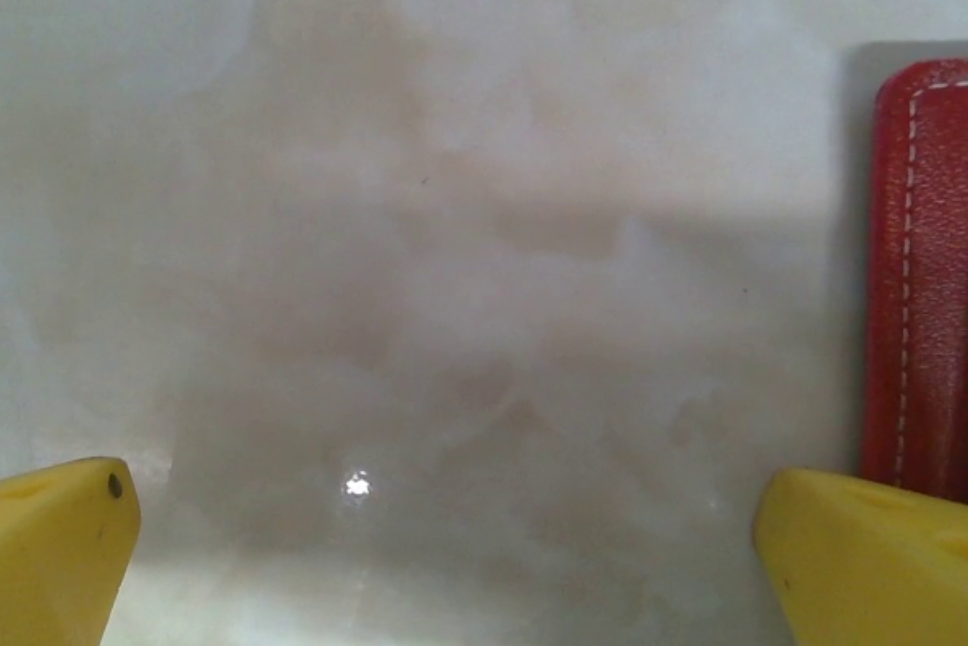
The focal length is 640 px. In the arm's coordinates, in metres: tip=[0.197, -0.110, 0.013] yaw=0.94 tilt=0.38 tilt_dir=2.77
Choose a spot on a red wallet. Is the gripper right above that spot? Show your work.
Red wallet: at (918, 428)
Where the gripper would land: (455, 478)
Error right in the image ≈ 0.065 m
Error up in the image ≈ 0.013 m
Image right, in the arm's axes = (cos(yaw), sin(yaw)) = (cos(0.94), sin(0.94)) = (0.590, 0.808)
Image up, in the arm's axes = (-sin(yaw), cos(yaw)) = (-0.808, 0.590)
Move = error right · image right + error up · image up = 0.065 · (0.590, 0.808) + 0.013 · (-0.808, 0.590) = (0.028, 0.060) m
Goal = tip + move = (0.197, -0.110) + (0.028, 0.060) = (0.225, -0.050) m
Distance to move = √(0.028² + 0.060²) = 0.066 m
Lined up (within 0.02 m)? 0.066 ≥ 0.02, so no
